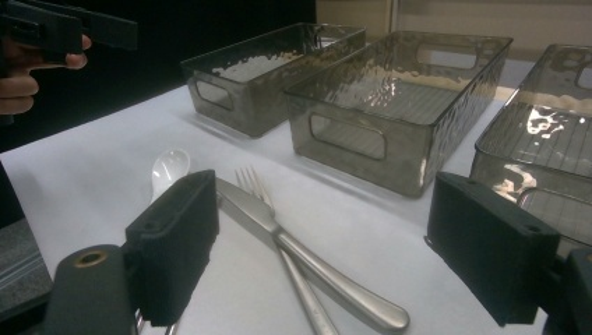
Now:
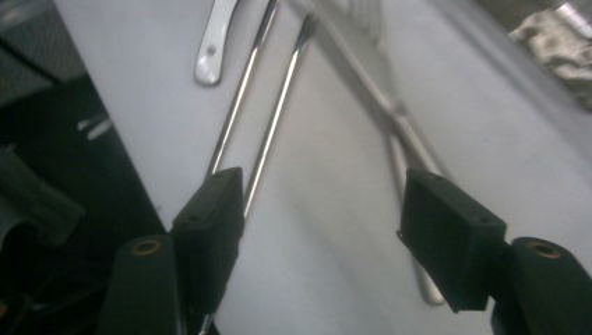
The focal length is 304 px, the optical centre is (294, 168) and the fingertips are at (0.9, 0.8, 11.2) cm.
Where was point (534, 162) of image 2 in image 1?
[389, 238]
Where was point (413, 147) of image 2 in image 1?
[293, 251]
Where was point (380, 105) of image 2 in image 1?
[266, 232]
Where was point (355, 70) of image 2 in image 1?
[249, 217]
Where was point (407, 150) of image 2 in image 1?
[291, 255]
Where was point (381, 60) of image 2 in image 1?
[262, 206]
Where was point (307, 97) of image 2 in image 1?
[222, 242]
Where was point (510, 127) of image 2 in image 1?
[366, 222]
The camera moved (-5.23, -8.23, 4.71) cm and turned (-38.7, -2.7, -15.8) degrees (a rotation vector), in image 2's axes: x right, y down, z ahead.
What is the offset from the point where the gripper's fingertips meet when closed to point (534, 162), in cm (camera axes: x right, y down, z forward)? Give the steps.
In image 1: (389, 238)
Lens distortion: small
With the camera's turn undone = (389, 238) rotated by (38.7, 2.7, 15.8) degrees = (417, 53)
Shift in x = 417 - 534 = -117 px
Pixels from centre = 417 - 294 = 123 px
Depth = (focal length * move right - pixels from centre * move ahead) / shift = (304 * (-5.23) - 123 * 4.71) / (-117) = (-1589.92 - 579.33) / (-117) = -2169.25 / (-117) = 18.5 cm
Right of the camera = (x - centre x) * depth / focal length = (534 - 294) * 18.5 / 304 = 14.6 cm
Down from the camera = (y - centre y) * depth / focal length = (162 - 168) * 18.5 / 304 = -0.4 cm
Offset = (right, down, depth) - fingertips = (14.6, -0.4, 18.5) - (0.9, 0.8, 11.2) = (13.7, -1.2, 7.3) cm
Between the fingers? no
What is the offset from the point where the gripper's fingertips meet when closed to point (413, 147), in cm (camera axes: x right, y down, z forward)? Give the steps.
In image 1: (293, 251)
Lens distortion: small
With the camera's turn undone = (293, 251) rotated by (38.7, 2.7, 15.8) degrees = (315, 38)
Shift in y = 38 - 147 = -109 px
Pixels from centre = 38 - 168 = -130 px
Depth = (focal length * move down - pixels from centre * move ahead) / shift = (304 * (-8.23) - (-130) * 4.71) / (-109) = (-2501.92 - (-612.3)) / (-109) = -1889.62 / (-109) = 17.3 cm
Right of the camera = (x - centre x) * depth / focal length = (413 - 294) * 17.3 / 304 = 6.8 cm
Down from the camera = (y - centre y) * depth / focal length = (147 - 168) * 17.3 / 304 = -1.2 cm
Offset = (right, down, depth) - fingertips = (6.8, -1.2, 17.3) - (0.9, 0.8, 11.2) = (5.9, -2.0, 6.1) cm
Between the fingers? no
